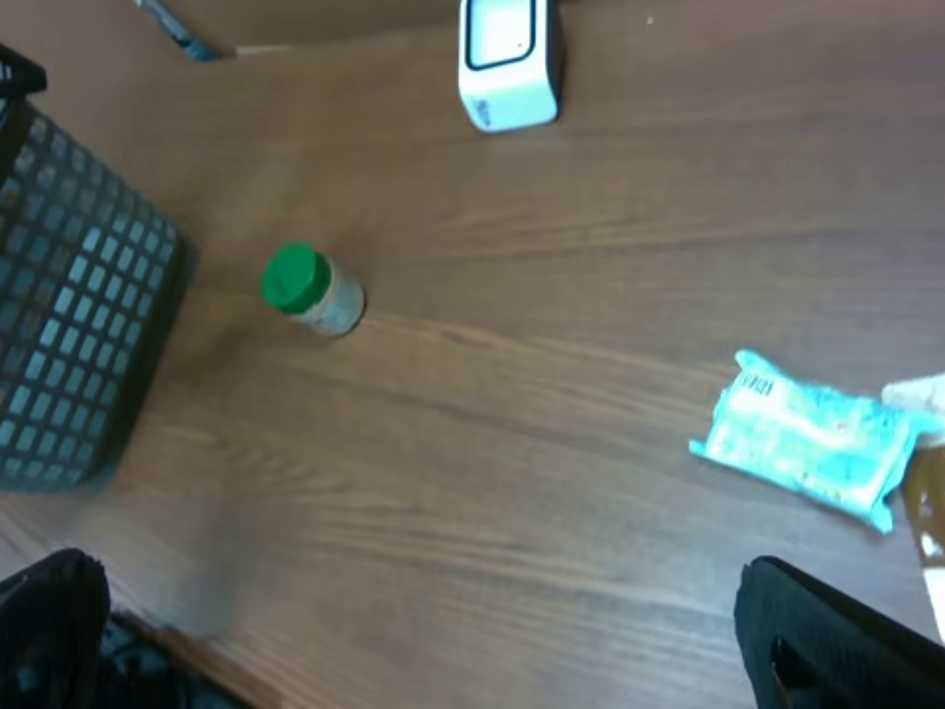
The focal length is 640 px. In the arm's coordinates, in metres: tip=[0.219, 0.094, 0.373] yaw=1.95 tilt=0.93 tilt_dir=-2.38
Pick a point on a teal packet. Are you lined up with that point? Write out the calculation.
Teal packet: pixel (818, 440)
Going straight down, the gripper lands at: (704, 619)
Gap right in the image ≈ 0.084 m
Gap up in the image ≈ 0.102 m
Image right, in the arm's axes = (cos(yaw), sin(yaw)) = (cos(1.95), sin(1.95)) = (-0.370, 0.929)
Image up, in the arm's axes = (-sin(yaw), cos(yaw)) = (-0.929, -0.370)
Move = gap right × image right + gap up × image up = 0.084 × (-0.370, 0.929) + 0.102 × (-0.929, -0.370) = (-0.126, 0.040) m
New position = tip + move = (0.219, 0.094) + (-0.126, 0.040) = (0.093, 0.134) m
Length of the move = √((-0.126)² + 0.040²) = 0.132 m
Lined up (within 0.02 m)? 0.132 ≥ 0.02, so no
